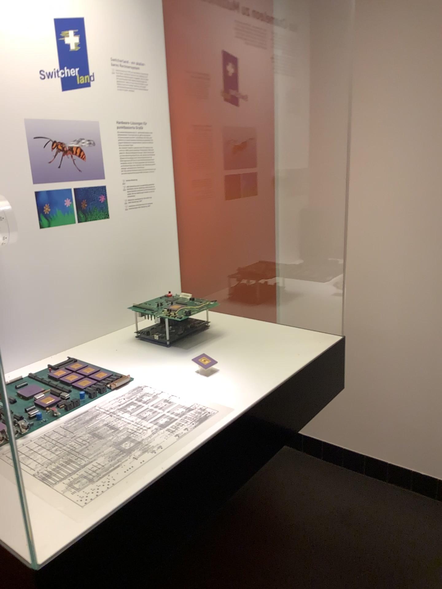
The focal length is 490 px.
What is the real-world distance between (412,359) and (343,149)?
106 cm

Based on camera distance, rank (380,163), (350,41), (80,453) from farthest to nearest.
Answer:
(380,163) → (350,41) → (80,453)

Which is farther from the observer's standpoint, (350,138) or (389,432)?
(389,432)

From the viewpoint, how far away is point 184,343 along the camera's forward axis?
1.30m

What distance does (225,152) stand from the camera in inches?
70.1

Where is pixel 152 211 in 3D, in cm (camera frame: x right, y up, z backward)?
(-21, 23, -148)

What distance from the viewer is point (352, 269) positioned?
1.97m

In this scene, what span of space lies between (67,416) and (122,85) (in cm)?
89

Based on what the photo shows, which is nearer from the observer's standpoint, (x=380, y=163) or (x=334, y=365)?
(x=334, y=365)

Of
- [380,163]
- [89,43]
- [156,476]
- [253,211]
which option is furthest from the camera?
[253,211]

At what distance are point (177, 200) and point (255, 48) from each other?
0.72 meters

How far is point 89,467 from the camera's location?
78cm

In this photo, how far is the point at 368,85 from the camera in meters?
1.76

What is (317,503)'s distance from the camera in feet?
6.42

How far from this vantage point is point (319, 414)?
2.20 metres

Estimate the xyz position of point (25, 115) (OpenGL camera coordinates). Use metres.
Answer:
(-0.44, 0.39, -1.09)

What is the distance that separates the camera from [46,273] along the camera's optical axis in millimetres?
1191

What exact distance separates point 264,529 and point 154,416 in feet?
3.83

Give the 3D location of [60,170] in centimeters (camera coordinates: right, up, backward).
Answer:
(-40, 29, -120)

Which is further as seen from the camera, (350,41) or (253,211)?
(253,211)

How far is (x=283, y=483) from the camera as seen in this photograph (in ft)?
6.82

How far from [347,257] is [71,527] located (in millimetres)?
1553

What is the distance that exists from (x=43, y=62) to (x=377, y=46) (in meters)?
1.17
